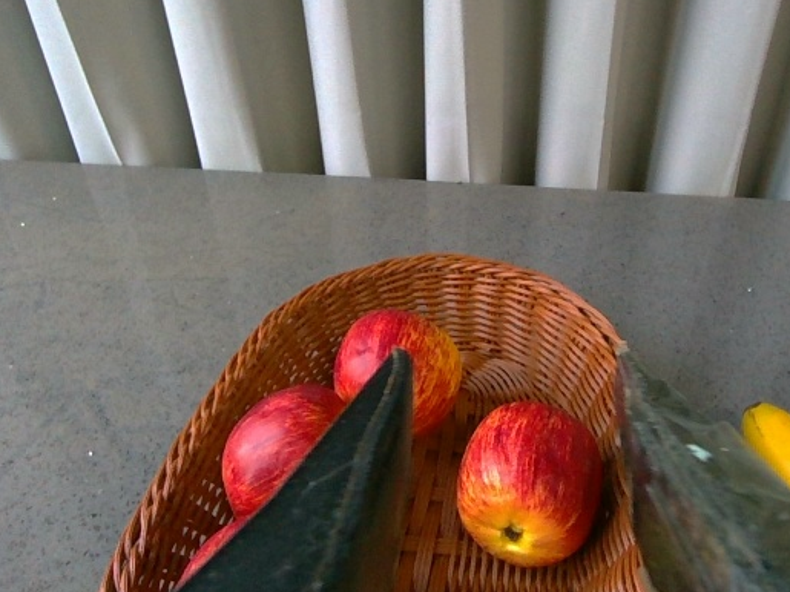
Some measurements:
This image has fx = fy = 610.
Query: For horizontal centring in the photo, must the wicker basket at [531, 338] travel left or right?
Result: left
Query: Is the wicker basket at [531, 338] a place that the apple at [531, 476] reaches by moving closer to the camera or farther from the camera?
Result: farther
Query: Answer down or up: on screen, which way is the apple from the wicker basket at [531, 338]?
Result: down
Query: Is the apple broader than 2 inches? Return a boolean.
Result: true
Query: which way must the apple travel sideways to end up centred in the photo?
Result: left
